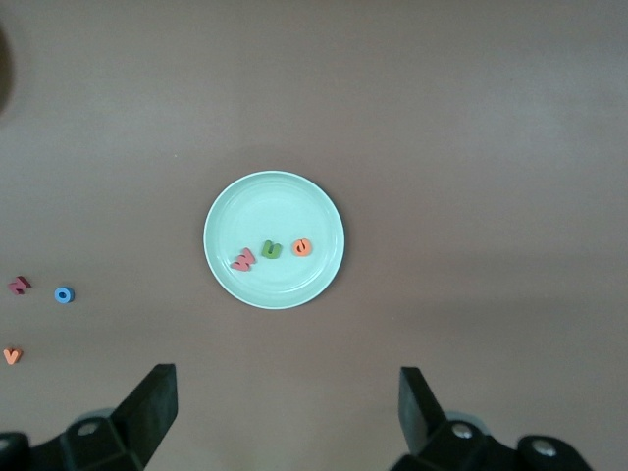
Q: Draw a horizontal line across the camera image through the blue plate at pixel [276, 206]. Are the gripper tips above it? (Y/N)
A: N.
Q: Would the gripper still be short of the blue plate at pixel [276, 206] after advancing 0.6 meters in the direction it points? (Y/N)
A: N
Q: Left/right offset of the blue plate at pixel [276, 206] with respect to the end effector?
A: 0.043 meters to the left.
